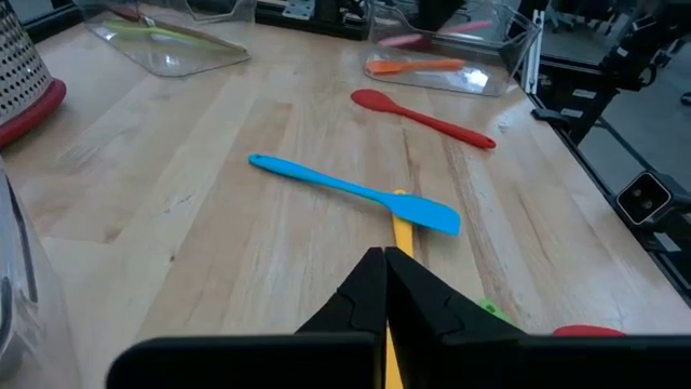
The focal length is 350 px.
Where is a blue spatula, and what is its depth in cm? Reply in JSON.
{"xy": [414, 209], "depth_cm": 30.0}
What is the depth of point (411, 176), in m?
0.365
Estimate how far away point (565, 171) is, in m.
0.421
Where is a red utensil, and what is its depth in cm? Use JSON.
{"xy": [368, 97], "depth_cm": 47.9}
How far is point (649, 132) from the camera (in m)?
2.603
